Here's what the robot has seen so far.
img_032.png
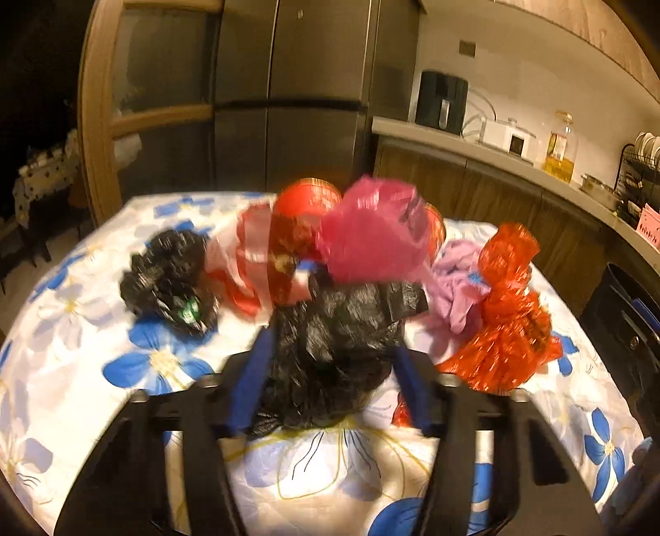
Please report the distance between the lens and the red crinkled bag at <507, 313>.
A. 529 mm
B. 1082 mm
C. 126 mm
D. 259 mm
C.
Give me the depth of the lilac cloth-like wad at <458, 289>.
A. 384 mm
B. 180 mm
B.
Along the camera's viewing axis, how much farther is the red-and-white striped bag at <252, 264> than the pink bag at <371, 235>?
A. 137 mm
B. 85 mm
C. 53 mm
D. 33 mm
C.
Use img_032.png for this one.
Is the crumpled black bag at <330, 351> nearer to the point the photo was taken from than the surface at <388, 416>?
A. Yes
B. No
A.
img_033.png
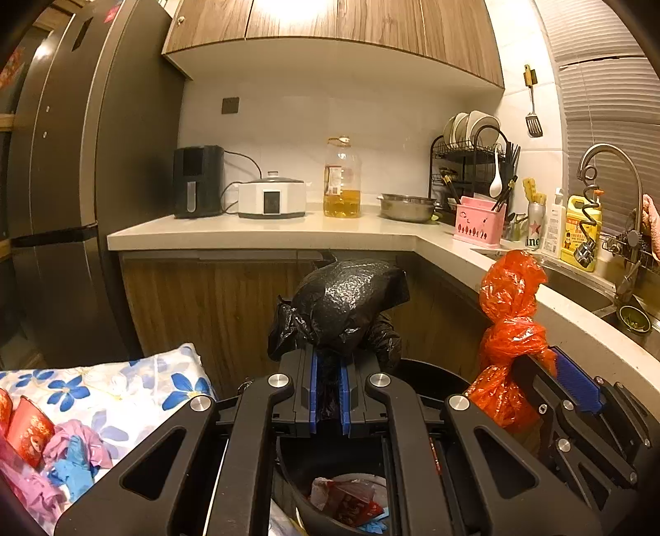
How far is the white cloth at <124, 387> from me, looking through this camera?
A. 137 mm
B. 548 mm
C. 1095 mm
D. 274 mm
D.
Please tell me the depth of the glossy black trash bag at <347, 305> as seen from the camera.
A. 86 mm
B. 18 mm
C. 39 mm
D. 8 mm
A.
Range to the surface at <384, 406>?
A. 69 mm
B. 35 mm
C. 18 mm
A.
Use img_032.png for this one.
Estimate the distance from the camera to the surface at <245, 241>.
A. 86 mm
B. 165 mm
B.
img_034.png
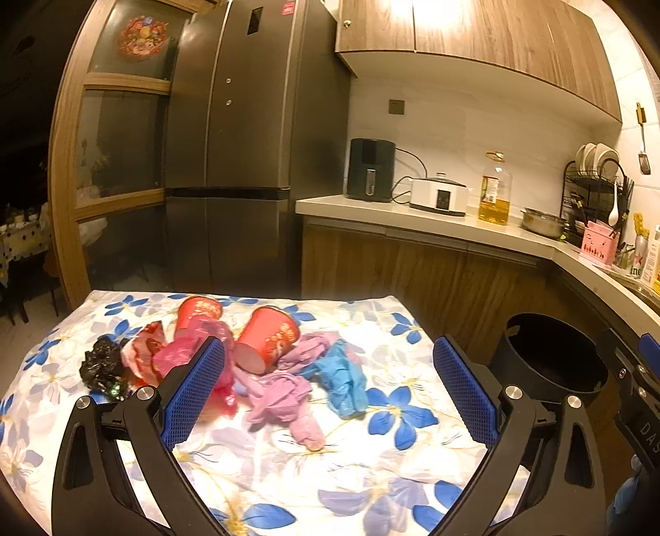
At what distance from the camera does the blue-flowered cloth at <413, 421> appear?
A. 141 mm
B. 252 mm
B.
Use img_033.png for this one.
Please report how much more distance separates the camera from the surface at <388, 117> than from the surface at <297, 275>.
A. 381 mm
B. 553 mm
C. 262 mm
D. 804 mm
A.
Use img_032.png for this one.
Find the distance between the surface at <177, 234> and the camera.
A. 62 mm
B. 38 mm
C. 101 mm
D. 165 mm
D.
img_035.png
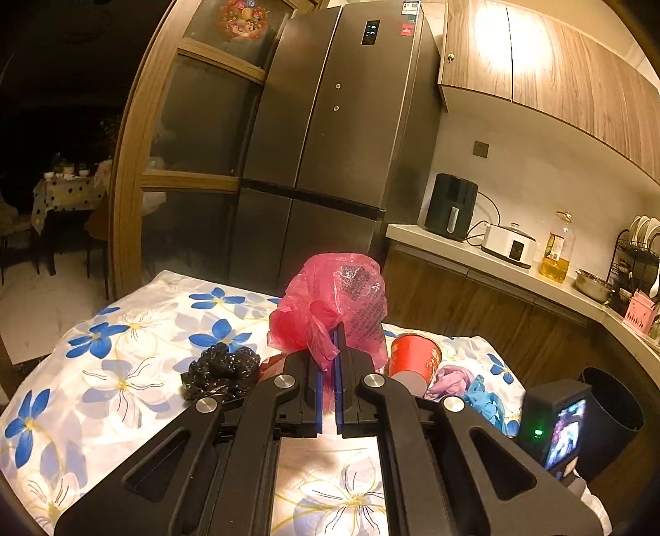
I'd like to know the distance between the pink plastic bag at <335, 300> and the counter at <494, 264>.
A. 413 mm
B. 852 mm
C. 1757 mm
B.
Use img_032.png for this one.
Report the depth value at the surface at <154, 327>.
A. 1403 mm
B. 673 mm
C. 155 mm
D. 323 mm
C.
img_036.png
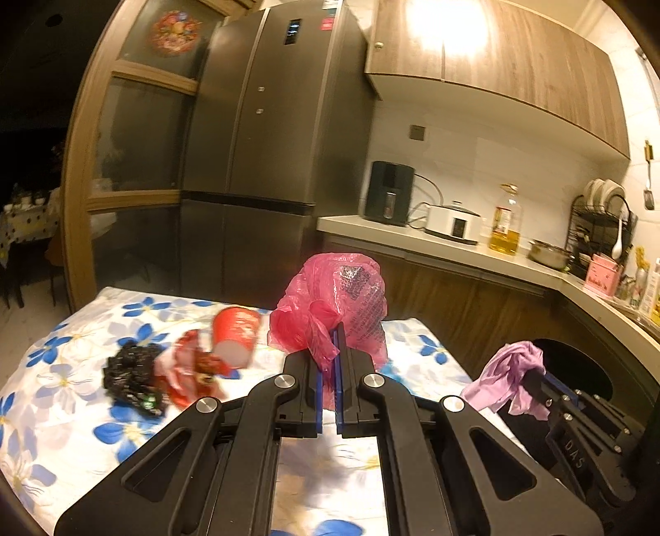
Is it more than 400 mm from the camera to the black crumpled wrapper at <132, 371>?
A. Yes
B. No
B.
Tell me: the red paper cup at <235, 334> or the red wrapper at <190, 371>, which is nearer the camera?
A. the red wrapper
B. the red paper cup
A.
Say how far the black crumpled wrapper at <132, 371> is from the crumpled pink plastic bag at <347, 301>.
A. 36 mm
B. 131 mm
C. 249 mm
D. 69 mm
C.
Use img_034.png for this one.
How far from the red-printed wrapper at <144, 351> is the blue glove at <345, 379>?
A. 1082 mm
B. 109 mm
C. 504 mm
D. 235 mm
D.
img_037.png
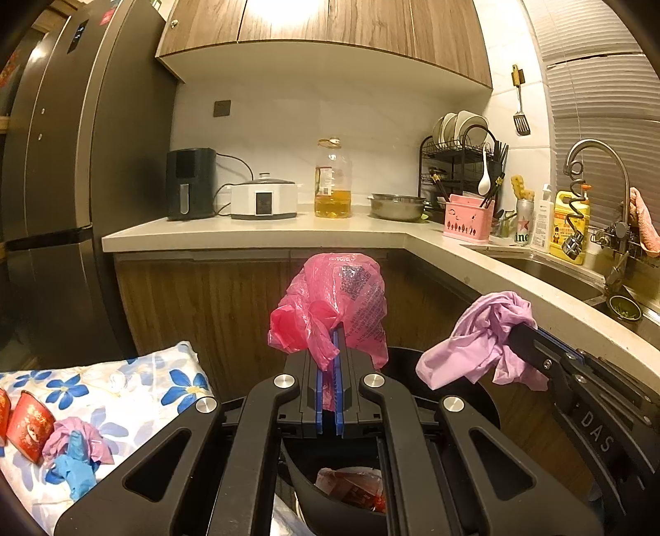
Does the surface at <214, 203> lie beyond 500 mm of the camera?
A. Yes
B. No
A.
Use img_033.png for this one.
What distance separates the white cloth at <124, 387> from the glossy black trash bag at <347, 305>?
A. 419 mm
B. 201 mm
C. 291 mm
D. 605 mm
A.
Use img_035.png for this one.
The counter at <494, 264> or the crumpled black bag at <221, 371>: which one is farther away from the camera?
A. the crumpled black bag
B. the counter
B.
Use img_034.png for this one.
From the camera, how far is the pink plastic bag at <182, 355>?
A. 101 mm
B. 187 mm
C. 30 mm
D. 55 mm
B.
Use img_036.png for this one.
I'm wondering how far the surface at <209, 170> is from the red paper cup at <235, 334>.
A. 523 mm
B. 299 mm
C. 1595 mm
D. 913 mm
D.
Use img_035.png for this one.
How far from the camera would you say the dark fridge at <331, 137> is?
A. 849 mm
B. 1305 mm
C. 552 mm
A.
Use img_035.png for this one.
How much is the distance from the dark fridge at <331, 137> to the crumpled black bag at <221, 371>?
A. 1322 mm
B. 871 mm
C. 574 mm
B.
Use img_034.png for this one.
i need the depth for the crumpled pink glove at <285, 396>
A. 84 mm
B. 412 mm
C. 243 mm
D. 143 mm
C.
